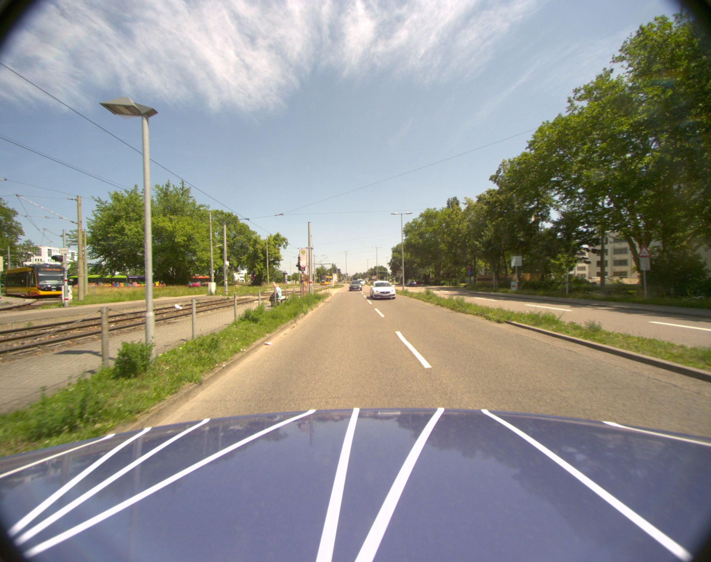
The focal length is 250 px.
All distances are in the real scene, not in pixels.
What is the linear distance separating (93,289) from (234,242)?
29.2 metres

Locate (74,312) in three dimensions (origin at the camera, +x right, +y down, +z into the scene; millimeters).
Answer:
(-13672, 1383, 12076)

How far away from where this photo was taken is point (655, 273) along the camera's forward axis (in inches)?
662

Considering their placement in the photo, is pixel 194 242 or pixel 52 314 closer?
pixel 52 314

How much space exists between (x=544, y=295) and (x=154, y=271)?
63.9 m

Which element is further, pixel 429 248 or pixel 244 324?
pixel 429 248

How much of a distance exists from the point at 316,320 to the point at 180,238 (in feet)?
144

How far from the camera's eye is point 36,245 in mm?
49172

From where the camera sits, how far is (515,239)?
2902cm

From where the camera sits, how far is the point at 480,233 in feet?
112

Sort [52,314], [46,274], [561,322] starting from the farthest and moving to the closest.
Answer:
[46,274] → [52,314] → [561,322]

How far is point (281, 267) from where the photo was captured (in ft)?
216

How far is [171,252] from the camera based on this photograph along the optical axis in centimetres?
4371

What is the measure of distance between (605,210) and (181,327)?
26.2 m

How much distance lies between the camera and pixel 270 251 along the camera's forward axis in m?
56.3

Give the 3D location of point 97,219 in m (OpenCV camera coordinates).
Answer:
(-42.10, -10.43, 40.50)

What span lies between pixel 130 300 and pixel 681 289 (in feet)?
125

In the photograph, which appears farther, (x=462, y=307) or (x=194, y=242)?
(x=194, y=242)

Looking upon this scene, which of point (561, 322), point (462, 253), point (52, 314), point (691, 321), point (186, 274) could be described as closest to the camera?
point (561, 322)

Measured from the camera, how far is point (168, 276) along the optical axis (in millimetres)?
48229

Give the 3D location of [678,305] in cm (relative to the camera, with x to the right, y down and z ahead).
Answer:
(1577, 105, 1225)

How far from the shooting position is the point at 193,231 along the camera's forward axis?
43.9 metres

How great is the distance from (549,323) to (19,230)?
3458 inches
